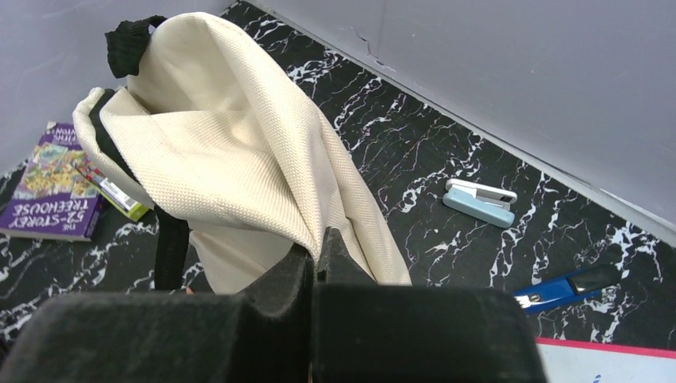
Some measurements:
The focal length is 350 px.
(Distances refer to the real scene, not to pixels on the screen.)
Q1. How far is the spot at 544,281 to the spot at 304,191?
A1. Roughly 489 millimeters

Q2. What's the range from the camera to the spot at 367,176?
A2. Roughly 566 millimeters

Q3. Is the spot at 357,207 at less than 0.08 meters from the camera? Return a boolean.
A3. False

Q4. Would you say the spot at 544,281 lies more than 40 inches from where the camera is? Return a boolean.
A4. False

